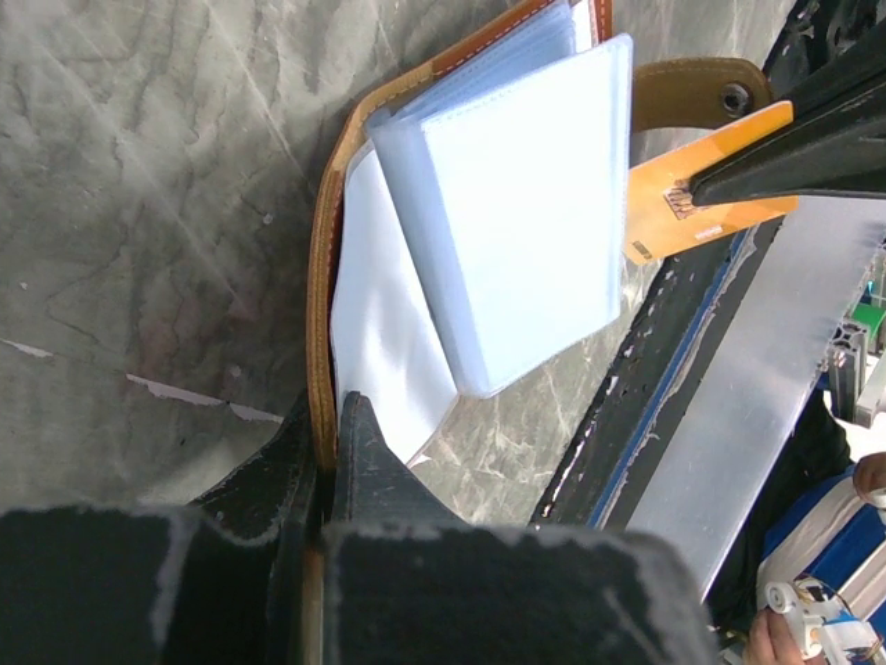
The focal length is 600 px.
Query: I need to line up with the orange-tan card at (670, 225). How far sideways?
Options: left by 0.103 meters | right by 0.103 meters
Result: right by 0.103 meters
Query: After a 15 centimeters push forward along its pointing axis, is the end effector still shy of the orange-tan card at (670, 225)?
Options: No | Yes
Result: No
